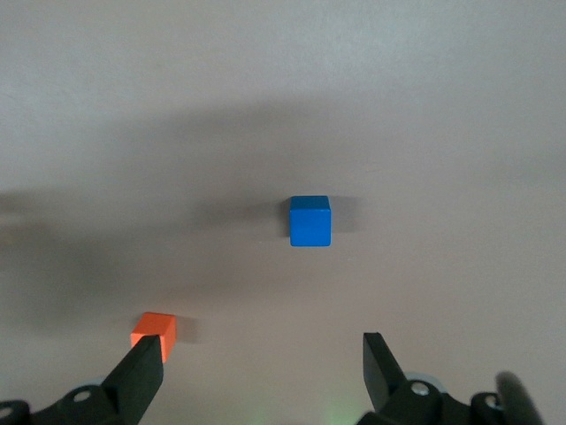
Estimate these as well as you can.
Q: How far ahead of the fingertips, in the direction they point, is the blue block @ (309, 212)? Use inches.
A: 9.9 in
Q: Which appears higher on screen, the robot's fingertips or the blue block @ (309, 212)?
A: The blue block @ (309, 212)
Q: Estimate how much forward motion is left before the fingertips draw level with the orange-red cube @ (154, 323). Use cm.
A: 33.6 cm
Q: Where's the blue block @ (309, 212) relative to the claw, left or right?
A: Right
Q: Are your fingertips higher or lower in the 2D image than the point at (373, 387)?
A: Higher
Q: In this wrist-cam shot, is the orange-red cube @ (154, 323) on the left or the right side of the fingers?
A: Left
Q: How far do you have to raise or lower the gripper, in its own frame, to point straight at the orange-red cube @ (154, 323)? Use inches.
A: 5.7 in down
